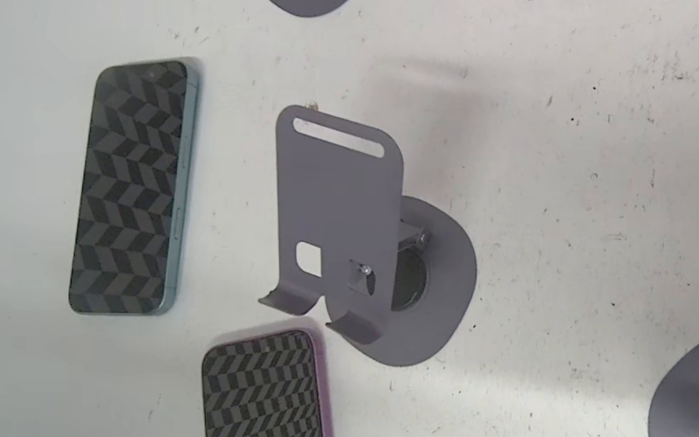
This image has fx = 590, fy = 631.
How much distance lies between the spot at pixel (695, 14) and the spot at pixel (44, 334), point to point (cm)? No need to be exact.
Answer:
roughly 43 centimeters
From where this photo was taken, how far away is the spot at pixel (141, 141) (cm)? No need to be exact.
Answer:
roughly 41 centimeters
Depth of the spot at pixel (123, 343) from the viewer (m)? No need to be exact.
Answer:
roughly 0.39 meters
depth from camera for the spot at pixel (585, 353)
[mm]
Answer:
roughly 274 millimeters
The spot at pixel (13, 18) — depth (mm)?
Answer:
roughly 487 millimeters
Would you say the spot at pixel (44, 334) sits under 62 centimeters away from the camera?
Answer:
yep
